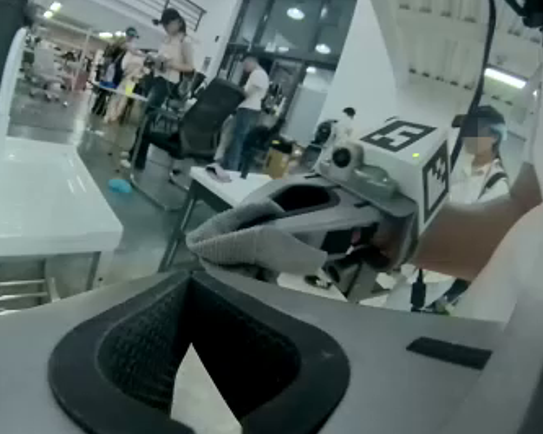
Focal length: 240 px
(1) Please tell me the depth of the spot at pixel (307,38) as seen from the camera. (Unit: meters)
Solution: 4.12
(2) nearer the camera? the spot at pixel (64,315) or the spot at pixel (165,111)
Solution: spot at pixel (64,315)
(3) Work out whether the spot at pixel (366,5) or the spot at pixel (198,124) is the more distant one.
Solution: spot at pixel (366,5)
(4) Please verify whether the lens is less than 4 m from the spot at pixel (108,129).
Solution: Yes
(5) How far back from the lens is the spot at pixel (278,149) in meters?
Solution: 4.12
